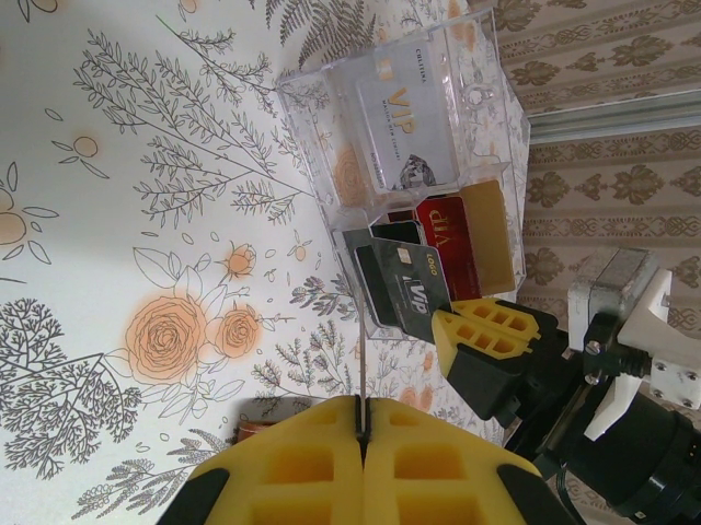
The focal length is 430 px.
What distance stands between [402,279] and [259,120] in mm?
134

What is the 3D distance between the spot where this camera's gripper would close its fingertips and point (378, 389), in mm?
271

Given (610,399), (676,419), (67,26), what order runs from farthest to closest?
(676,419) → (610,399) → (67,26)

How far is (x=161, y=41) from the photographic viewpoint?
7.48 inches

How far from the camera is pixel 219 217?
0.22m

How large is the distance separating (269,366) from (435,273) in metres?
0.11

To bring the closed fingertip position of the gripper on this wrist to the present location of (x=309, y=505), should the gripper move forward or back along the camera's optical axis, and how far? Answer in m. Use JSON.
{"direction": "back", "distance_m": 0.037}

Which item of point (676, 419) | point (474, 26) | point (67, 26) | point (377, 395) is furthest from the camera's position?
point (474, 26)

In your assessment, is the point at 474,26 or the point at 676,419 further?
the point at 474,26

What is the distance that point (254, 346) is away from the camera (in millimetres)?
242

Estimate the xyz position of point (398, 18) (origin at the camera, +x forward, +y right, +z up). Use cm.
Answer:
(35.8, 3.7, 20.7)

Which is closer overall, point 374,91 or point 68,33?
point 68,33

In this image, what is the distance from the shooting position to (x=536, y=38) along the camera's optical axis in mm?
575

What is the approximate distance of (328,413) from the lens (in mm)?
82

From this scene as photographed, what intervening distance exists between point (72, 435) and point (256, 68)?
0.20 metres

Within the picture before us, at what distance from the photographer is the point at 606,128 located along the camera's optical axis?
715mm

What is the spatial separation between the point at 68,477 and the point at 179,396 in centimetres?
5.2

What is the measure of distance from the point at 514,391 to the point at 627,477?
0.06 meters

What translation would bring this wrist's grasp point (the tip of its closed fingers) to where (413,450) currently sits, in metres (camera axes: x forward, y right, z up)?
(-0.024, 0.008, 0.004)

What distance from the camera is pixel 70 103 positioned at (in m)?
0.16

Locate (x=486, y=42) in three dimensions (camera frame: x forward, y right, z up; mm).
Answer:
(538, 168, 281)

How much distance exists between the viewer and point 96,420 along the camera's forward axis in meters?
0.17

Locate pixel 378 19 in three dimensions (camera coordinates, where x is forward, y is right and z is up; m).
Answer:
(0.334, 0.019, 0.193)

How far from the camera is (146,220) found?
18.8 centimetres

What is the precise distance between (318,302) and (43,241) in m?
0.16

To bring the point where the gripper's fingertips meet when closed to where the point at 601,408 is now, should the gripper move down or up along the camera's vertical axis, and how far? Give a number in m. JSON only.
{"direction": "down", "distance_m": 0.033}

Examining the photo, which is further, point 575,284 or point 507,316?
point 507,316
